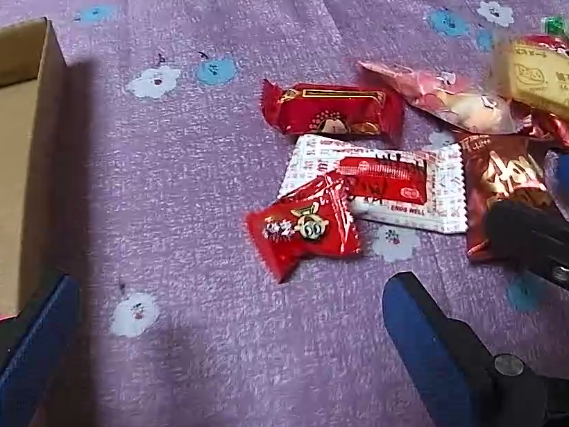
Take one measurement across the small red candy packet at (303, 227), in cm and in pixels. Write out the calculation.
Physical size ≈ 3.8 cm
Edge pixels: (254, 246), (349, 210)
Size in pixels = sqrt((349 - 254)^2 + (246 - 210)^2) = 102 px
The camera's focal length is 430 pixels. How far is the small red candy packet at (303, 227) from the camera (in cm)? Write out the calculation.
Depth = focal length * physical size / size in pixels = 430 * 3.8 / 102 = 16.0 cm
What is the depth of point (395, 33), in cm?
23.1
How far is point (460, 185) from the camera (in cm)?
16.1
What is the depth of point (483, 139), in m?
0.163
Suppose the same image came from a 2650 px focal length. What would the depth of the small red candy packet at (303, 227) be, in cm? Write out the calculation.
Depth = focal length * physical size / size in pixels = 2650 * 3.8 / 102 = 98.7 cm
